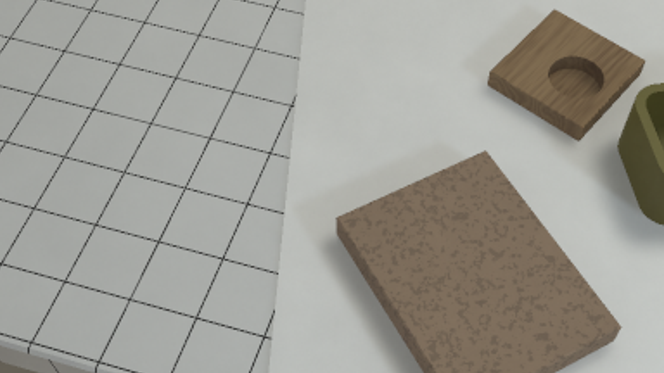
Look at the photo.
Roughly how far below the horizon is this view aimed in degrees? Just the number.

55

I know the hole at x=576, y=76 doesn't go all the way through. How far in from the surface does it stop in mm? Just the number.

10

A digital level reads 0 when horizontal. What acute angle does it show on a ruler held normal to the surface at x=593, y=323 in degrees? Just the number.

90

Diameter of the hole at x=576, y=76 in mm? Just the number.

31

